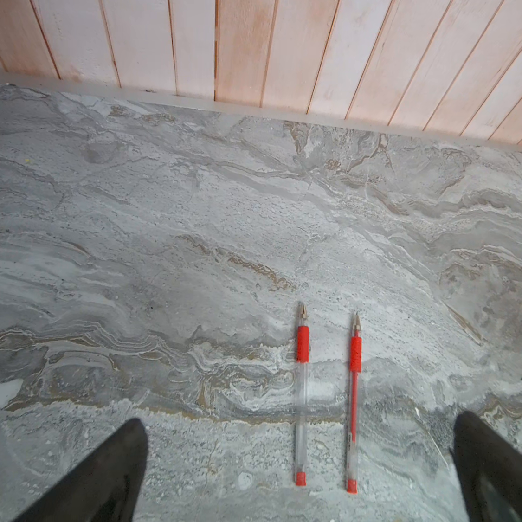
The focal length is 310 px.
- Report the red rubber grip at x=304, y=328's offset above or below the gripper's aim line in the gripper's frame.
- The gripper should go 3.8 in down.
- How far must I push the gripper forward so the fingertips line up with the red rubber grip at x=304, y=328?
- About 6.3 in, forward only.
